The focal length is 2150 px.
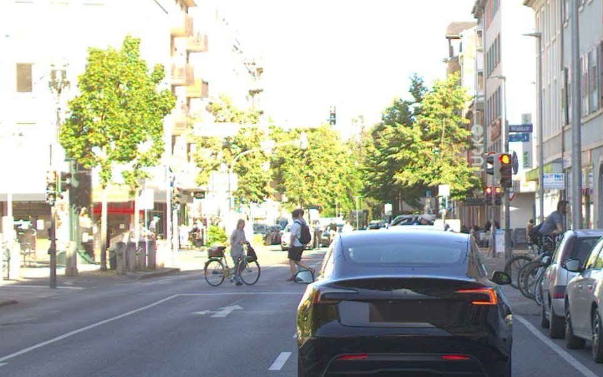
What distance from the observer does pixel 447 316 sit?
17.4 metres

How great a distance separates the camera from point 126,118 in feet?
233

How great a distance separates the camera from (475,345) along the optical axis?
1739cm

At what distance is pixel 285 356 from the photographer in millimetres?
24296

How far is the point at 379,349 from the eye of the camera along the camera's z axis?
1751 cm

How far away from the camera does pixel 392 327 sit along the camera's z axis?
17.5 metres
